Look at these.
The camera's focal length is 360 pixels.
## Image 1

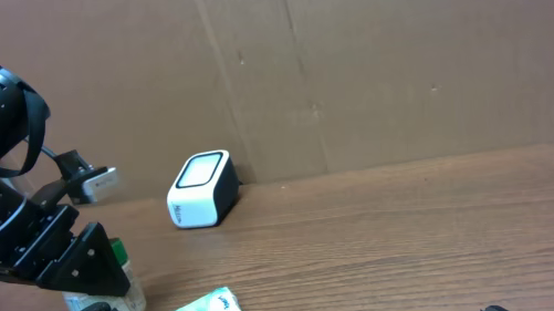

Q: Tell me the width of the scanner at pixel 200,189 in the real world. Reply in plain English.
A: Best guess: 4.7 inches.
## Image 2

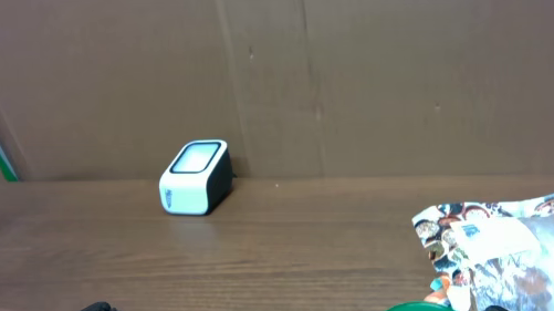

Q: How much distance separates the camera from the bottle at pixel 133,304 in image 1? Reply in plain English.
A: It's 14.2 inches away.
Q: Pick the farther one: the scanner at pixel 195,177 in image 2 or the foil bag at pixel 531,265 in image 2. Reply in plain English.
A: The scanner is further.
